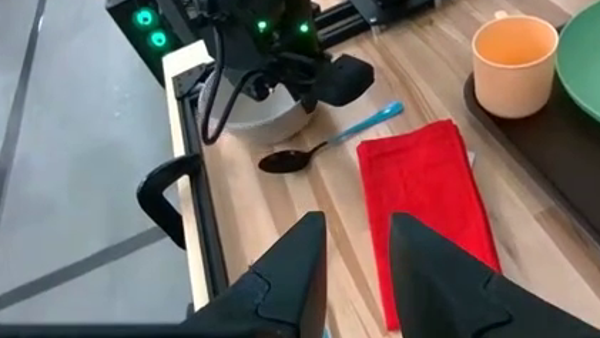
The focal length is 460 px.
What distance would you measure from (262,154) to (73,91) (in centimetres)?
245.7

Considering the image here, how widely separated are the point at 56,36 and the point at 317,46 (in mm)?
3349

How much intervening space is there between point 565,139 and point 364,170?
0.223m

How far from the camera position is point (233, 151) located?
64.8 centimetres

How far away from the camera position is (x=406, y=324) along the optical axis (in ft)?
0.309

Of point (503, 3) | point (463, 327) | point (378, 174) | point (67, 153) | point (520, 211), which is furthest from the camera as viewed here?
point (67, 153)

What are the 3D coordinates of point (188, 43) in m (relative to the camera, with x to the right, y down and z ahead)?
(-0.436, -0.495, 1.828)

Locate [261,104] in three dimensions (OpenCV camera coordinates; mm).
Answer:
(-53, -90, 646)

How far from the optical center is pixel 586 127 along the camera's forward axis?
0.486 m

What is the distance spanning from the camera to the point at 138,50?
88.48 inches

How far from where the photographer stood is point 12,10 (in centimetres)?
380.4

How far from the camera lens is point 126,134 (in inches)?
88.82

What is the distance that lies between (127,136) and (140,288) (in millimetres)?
879

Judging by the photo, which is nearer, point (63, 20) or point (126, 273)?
point (126, 273)

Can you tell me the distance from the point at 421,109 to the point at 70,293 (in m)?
1.615

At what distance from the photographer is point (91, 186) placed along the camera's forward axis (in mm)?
2098

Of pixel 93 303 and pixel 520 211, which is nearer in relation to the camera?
pixel 520 211

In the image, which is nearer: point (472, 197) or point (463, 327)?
point (463, 327)

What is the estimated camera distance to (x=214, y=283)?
0.512 m

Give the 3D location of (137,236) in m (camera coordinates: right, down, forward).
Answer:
(-0.619, 0.255, 1.800)

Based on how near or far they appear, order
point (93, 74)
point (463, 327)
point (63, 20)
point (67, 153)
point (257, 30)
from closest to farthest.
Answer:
point (463, 327), point (257, 30), point (67, 153), point (93, 74), point (63, 20)

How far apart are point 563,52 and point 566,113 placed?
0.250 ft

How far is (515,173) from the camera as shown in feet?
1.596
